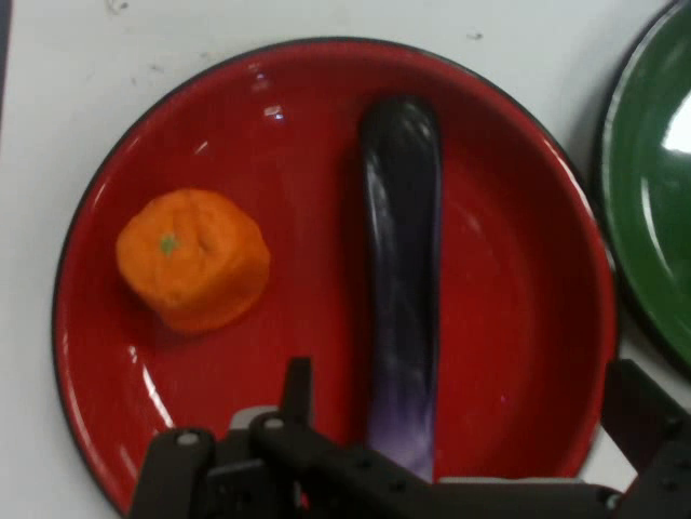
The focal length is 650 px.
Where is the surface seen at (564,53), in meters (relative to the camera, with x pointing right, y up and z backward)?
(0.104, 0.098, -0.315)

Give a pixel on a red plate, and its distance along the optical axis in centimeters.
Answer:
[518,314], 29.9 centimeters

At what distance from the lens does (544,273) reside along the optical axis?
0.297m

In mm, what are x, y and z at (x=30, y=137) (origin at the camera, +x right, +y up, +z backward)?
(-158, 61, -330)

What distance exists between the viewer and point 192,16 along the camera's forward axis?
0.332 m

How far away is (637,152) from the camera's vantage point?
29.7 centimetres

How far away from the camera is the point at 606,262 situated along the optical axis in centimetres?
28.1

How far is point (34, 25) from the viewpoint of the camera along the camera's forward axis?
0.339 meters

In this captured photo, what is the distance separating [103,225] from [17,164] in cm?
6.7

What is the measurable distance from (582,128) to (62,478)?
292mm

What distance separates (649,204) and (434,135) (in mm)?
101

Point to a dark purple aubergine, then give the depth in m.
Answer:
[402, 271], 0.291 m

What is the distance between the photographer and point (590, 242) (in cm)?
28.3

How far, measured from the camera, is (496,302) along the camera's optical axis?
0.301 metres

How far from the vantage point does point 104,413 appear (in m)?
0.294

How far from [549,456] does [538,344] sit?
0.049 m
